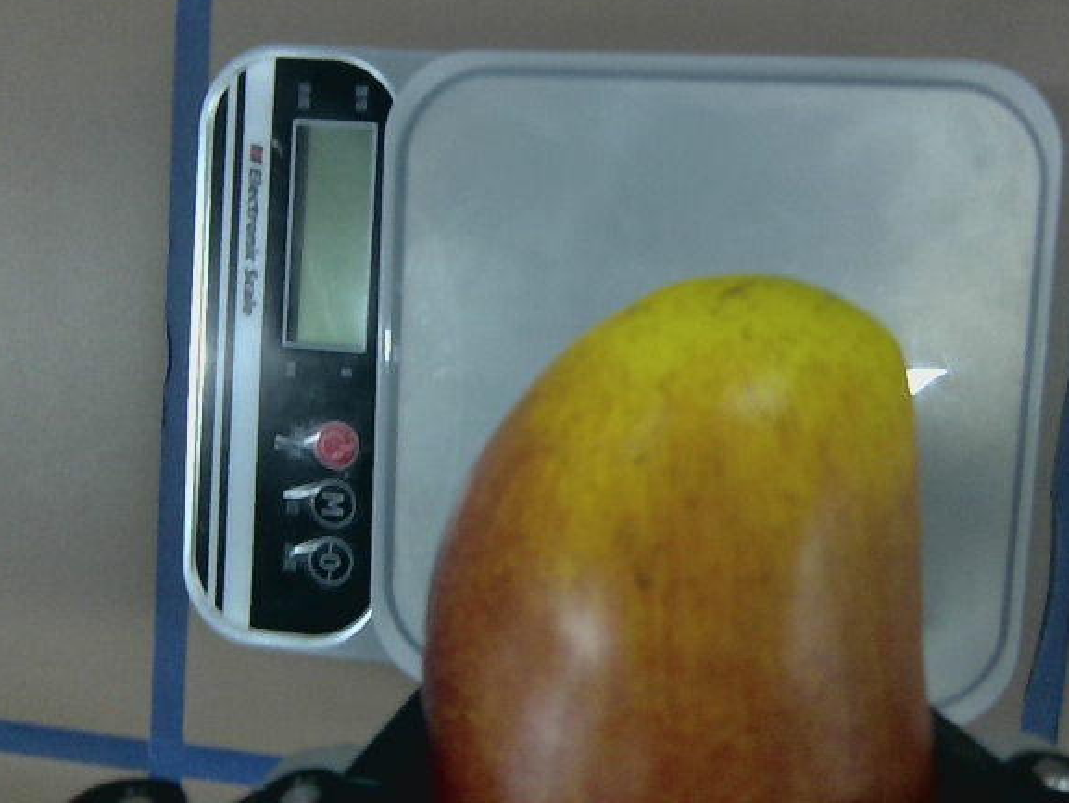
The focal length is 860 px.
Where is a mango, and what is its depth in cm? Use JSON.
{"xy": [695, 562], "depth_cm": 11.8}
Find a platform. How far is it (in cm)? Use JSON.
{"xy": [723, 191], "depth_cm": 20.4}
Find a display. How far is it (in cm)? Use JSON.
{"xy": [330, 230], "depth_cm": 21.6}
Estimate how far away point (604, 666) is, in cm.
11.2
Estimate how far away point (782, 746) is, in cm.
10.9
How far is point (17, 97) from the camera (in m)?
0.231
